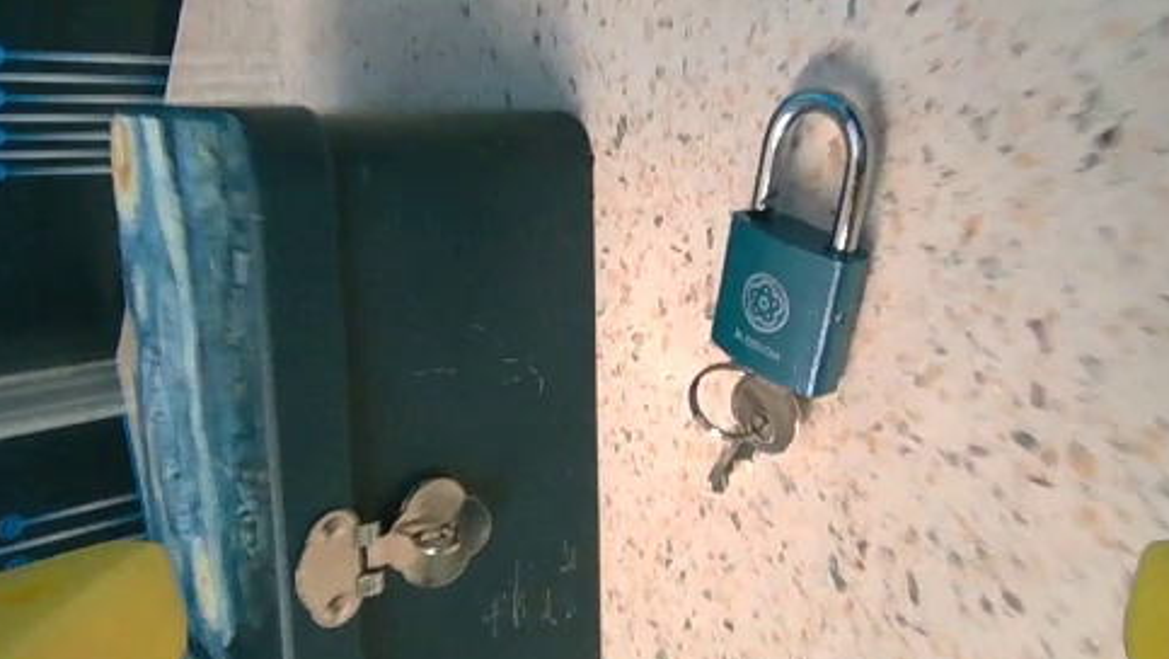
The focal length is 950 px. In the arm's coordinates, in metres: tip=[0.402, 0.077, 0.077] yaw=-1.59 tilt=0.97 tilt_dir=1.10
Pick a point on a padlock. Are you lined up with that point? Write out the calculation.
Padlock: pixel (792, 277)
Going straight down, the gripper lands at: (1028, 454)
Offset right in the image ≈ -0.034 m
Offset up in the image ≈ 0.022 m
Image right, in the arm's axes = (cos(yaw), sin(yaw)) = (cos(-1.59), sin(-1.59)) = (-0.019, -1.000)
Image up, in the arm's axes = (-sin(yaw), cos(yaw)) = (1.000, -0.019)
Move = offset right × image right + offset up × image up = -0.034 × (-0.019, -1.000) + 0.022 × (1.000, -0.019) = (0.023, 0.034) m
Target = tip + move = (0.402, 0.077) + (0.023, 0.034) = (0.425, 0.111) m
Length of the move = √(0.023² + 0.034²) = 0.041 m
Lined up (within 0.02 m)? 0.041 ≥ 0.02, so no
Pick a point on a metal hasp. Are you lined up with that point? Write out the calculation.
Metal hasp: pixel (444, 526)
Going straight down, the gripper lands at: (1028, 454)
Offset right in the image ≈ -0.101 m
Offset up in the image ≈ -0.032 m
Image right, in the arm's axes = (cos(yaw), sin(yaw)) = (cos(-1.59), sin(-1.59)) = (-0.019, -1.000)
Image up, in the arm's axes = (-sin(yaw), cos(yaw)) = (1.000, -0.019)
Move = offset right × image right + offset up × image up = -0.101 × (-0.019, -1.000) + (-0.032) × (1.000, -0.019) = (-0.030, 0.102) m
Target = tip + move = (0.402, 0.077) + (-0.030, 0.102) = (0.372, 0.179) m
Length of the move = √((-0.030)² + 0.102²) = 0.106 m
Lined up (within 0.02 m)? 0.106 ≥ 0.02, so no
